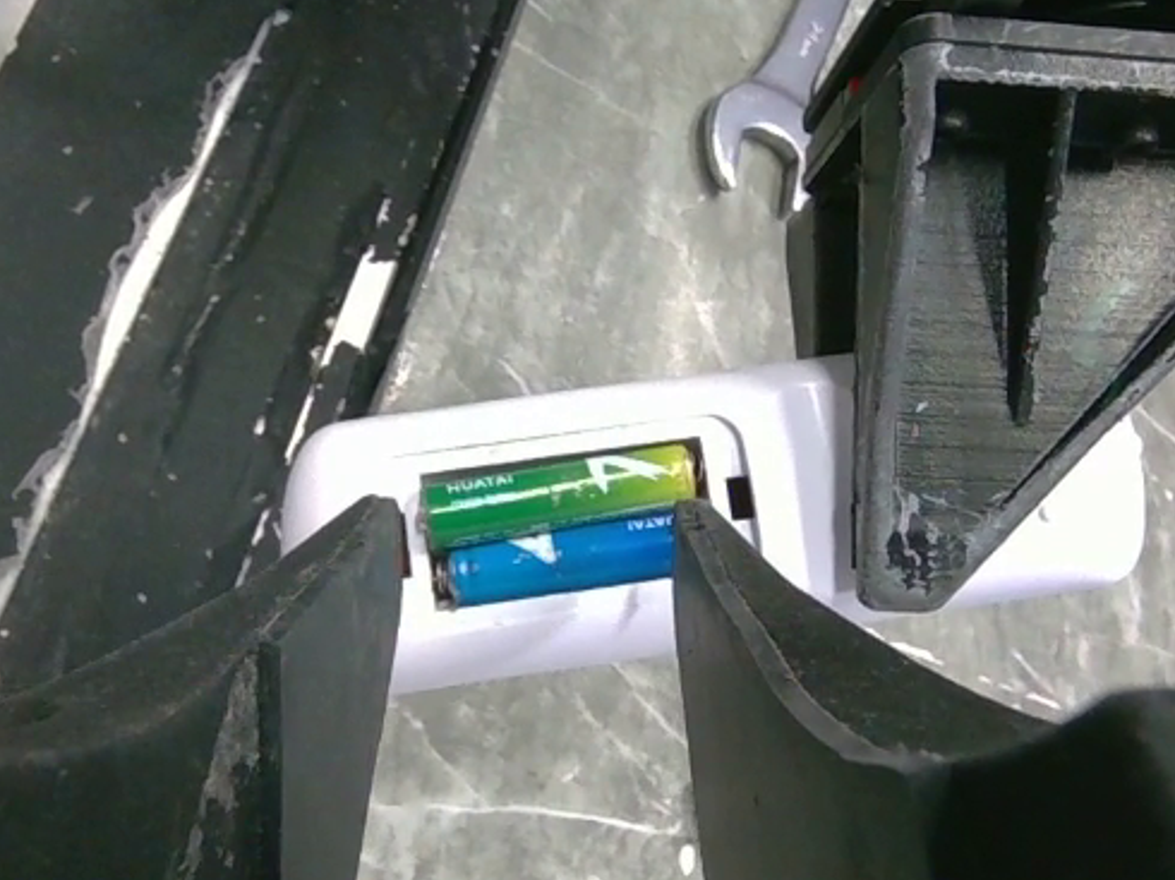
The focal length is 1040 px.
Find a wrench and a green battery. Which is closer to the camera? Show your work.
Wrench: at (758, 109), depth ≈ 37.0 cm
Green battery: at (504, 504), depth ≈ 15.9 cm
Compare the depths: 15.9 < 37.0
Closer to the camera: green battery
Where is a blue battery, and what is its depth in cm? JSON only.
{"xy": [598, 555], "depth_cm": 15.9}
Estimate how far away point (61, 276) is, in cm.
26.8
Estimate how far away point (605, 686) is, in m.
0.31
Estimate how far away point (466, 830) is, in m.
0.29
